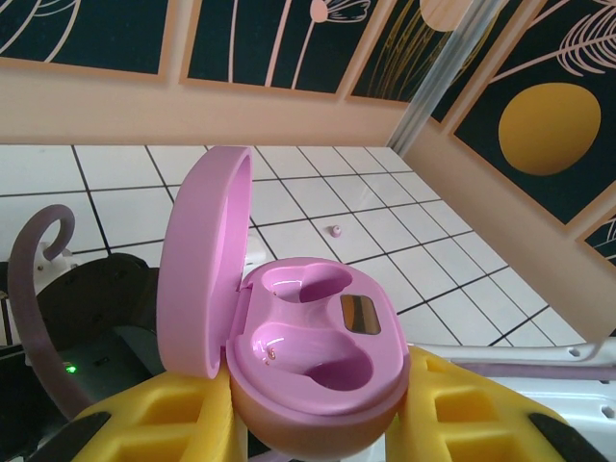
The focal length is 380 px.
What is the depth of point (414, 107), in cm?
91.6
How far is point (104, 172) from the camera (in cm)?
51.7
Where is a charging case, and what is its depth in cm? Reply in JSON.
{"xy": [306, 334], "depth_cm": 8.4}
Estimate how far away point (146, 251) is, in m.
0.452
